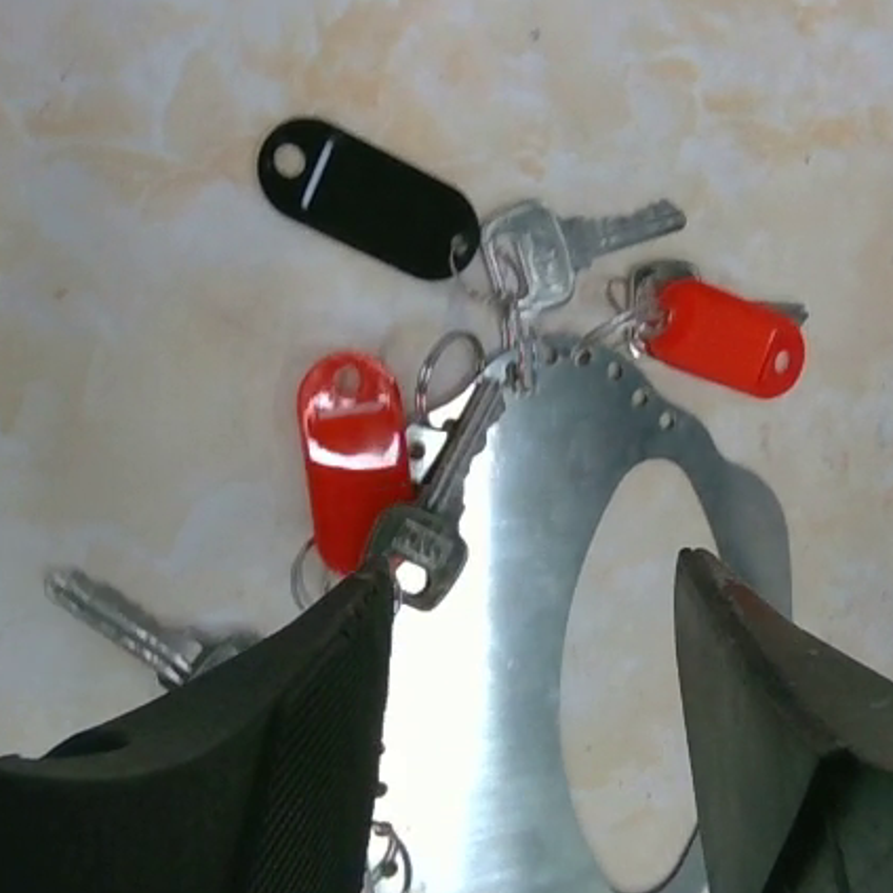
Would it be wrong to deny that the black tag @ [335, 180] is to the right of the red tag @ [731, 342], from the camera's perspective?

no

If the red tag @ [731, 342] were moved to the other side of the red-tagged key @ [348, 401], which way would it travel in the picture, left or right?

left

